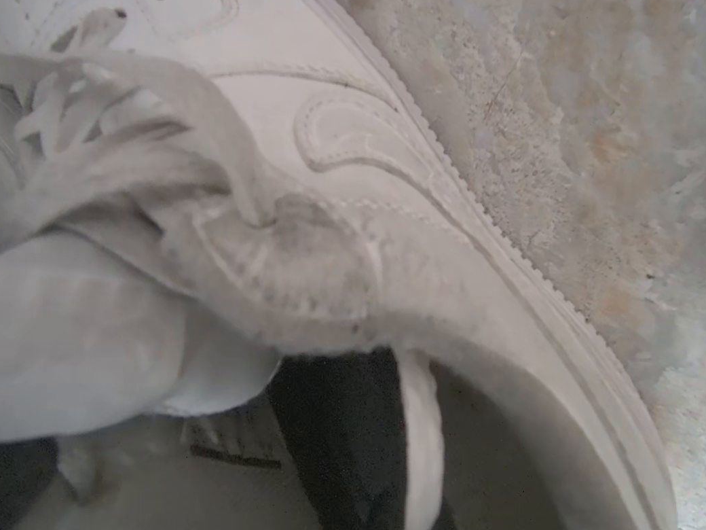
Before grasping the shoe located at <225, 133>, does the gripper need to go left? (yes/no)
yes
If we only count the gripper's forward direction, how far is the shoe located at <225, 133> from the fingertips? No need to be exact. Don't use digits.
two centimetres
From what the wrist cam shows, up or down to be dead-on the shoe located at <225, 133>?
up
